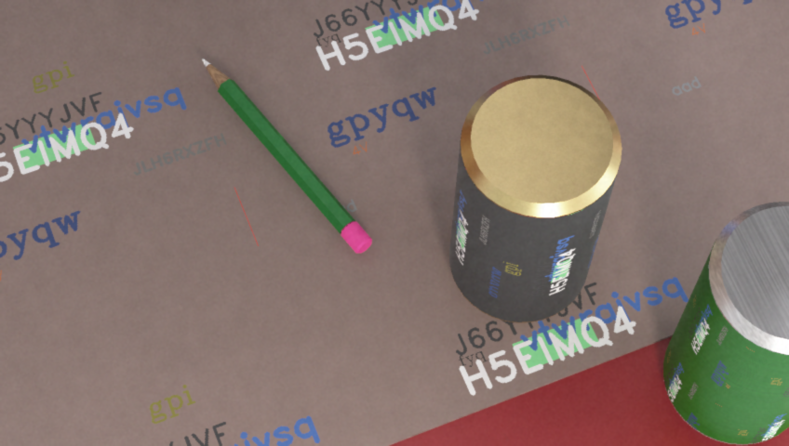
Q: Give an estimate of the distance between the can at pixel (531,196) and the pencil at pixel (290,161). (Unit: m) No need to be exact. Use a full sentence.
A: From the can at pixel (531,196) to the pencil at pixel (290,161) it is 0.17 m.
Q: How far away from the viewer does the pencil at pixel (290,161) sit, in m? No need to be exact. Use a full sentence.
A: The z-distance from the camera to the pencil at pixel (290,161) is 0.78 m.
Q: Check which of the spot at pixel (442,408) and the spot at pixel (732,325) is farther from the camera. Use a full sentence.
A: Comparing how far the spot at pixel (442,408) and the spot at pixel (732,325) are from the camera, the farther is the spot at pixel (442,408).
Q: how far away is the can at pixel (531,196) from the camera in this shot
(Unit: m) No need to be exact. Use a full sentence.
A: The camera is separated from the can at pixel (531,196) by 0.65 m.
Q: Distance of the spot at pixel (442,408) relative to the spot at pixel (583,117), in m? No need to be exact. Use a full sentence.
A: The distance from the spot at pixel (583,117) to the spot at pixel (442,408) is 0.16 m.
